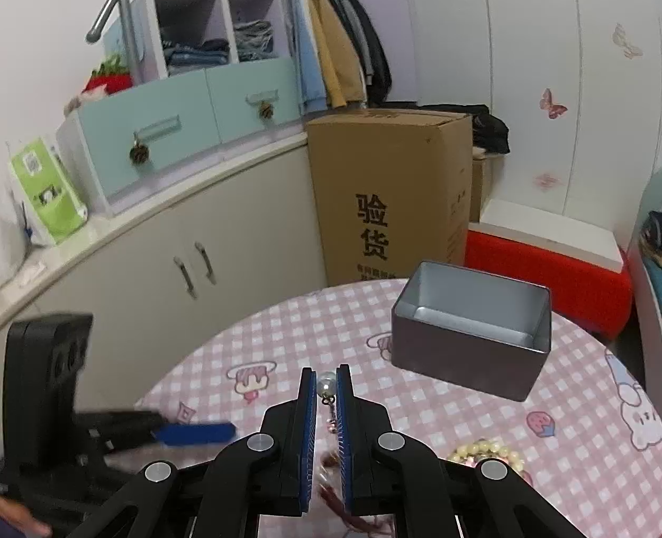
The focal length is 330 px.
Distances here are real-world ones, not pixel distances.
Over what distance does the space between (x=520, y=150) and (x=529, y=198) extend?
233mm

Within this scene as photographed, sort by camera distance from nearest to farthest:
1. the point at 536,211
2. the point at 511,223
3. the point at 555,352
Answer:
1. the point at 555,352
2. the point at 511,223
3. the point at 536,211

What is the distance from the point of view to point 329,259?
122.9 cm

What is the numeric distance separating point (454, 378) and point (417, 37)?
150.9 cm

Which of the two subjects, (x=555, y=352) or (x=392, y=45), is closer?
(x=555, y=352)

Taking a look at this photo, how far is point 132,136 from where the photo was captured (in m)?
0.649

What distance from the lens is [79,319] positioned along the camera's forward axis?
150 mm

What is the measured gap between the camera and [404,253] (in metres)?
1.011

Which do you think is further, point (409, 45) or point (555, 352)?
point (409, 45)

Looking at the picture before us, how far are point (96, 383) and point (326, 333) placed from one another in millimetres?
632

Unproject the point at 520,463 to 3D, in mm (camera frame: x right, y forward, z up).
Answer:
(148, 188, -144)

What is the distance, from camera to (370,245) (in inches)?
42.21

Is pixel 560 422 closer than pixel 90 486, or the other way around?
pixel 90 486

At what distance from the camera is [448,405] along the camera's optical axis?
264 millimetres

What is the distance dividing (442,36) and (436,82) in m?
0.235

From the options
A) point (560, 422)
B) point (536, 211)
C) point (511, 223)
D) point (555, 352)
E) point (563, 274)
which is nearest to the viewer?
point (560, 422)

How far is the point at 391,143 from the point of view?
0.826m

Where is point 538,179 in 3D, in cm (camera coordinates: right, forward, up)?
(94.2, 123.7, 43.0)

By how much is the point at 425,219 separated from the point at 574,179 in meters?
0.886

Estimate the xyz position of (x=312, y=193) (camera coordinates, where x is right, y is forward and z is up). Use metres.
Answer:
(-0.063, 1.110, 0.260)

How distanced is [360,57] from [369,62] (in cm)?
5.2

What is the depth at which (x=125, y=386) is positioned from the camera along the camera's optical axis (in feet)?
2.200

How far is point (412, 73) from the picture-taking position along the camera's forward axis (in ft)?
4.166
